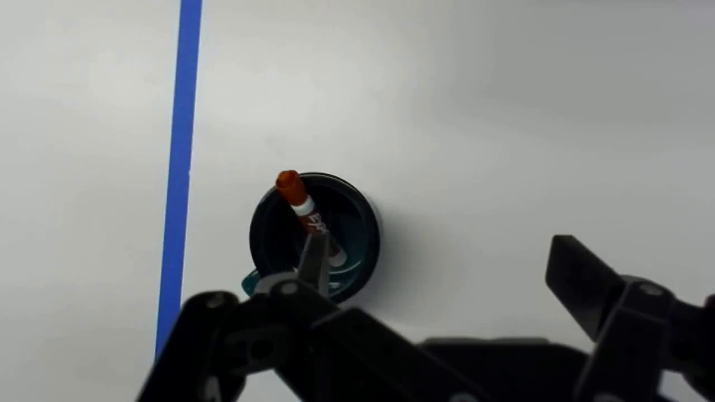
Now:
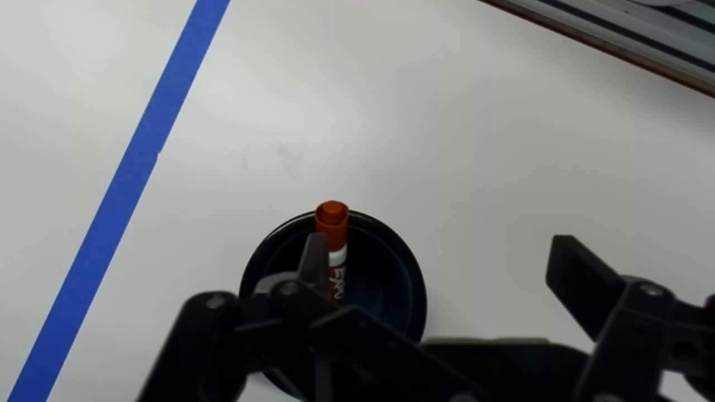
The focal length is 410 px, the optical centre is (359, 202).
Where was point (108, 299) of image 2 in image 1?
[189, 281]
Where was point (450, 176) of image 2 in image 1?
[402, 117]
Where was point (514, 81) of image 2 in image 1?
[435, 17]
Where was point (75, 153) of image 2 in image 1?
[136, 190]
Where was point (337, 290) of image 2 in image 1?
[321, 230]
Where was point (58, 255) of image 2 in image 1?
[150, 261]
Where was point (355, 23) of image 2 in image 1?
[292, 21]
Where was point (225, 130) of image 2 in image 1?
[225, 140]
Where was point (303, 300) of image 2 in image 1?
on the gripper
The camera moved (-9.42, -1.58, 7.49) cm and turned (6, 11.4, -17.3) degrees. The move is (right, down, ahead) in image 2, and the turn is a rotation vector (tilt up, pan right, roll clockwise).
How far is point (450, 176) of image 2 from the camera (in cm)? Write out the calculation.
In image 1: (402, 117)
Lens distortion: small
With the camera's turn undone = (402, 117) rotated by (-6, -11.4, 17.3) degrees = (338, 165)
Disparity in x = 338 − 450 = -112 px
Pixels from centre = 338 − 359 = -21 px
Depth = (focal length × move right − pixels from centre × move ahead) / disparity = (410 × (-9.42) − (-21) × 7.49) / (-112) = (-3862.2 − (-157.29)) / (-112) = -3704.91 / (-112) = 33.1 cm
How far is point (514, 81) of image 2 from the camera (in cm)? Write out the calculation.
In image 1: (435, 17)
Lens distortion: small
With the camera's turn undone = (435, 17) rotated by (-6, -11.4, 17.3) degrees = (394, 87)
Disparity in x = 394 − 514 = -120 px
Pixels from centre = 394 − 359 = 35 px
Depth = (focal length × move right − pixels from centre × move ahead) / disparity = (410 × (-9.42) − 35 × 7.49) / (-120) = (-3862.2 − 262.15) / (-120) = -4124.35 / (-120) = 34.4 cm
